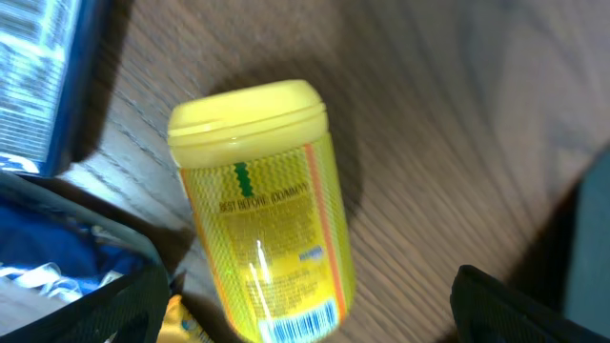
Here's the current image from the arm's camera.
real distance pixel [341, 249] to pixel [40, 112] - 4 inches.
depth to pixel [160, 70] - 5 inches.
lens-to-pixel [40, 112] distance - 4 inches.
pixel [341, 249] camera range - 4 inches.
depth separation pixel [14, 151] to pixel [492, 192] - 4 inches.
pixel [492, 192] to pixel [213, 235] straight line - 7 inches.
measured distance pixel [14, 151] to pixel [160, 70] - 2 inches.
